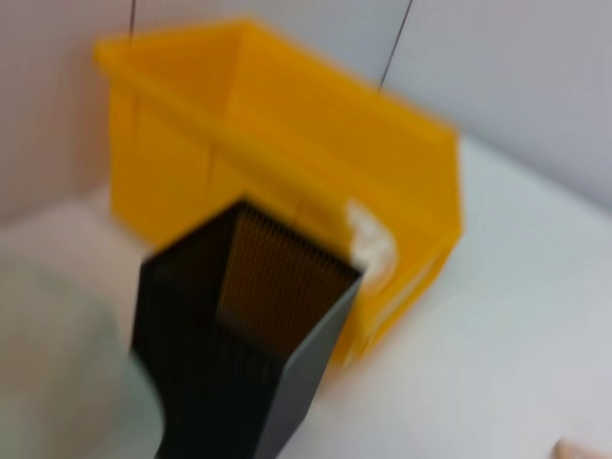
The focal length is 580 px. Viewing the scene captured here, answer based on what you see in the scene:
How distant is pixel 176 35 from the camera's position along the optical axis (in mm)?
375

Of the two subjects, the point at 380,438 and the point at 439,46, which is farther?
the point at 439,46

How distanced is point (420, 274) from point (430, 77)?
15.52 inches

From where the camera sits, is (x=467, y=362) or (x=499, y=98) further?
(x=499, y=98)

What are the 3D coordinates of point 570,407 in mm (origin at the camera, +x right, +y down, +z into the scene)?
(171, 111, 373)

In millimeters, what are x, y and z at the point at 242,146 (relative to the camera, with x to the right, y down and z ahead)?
(-30, -45, 305)

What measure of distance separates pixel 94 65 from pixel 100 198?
89 mm

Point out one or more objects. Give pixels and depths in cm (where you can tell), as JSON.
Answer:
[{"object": "bin", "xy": [286, 163]}, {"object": "pen holder", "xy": [248, 354], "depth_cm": 22.4}]

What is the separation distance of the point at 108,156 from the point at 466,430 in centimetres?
30.0

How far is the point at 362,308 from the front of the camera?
292 mm

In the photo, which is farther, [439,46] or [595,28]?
[439,46]

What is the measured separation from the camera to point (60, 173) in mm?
393

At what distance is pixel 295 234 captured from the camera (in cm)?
26.4

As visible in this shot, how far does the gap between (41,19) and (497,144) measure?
479mm

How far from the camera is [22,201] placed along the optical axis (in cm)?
37.3

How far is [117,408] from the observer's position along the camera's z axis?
25.3 cm

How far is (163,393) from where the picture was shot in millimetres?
261

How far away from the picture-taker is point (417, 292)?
1.265ft
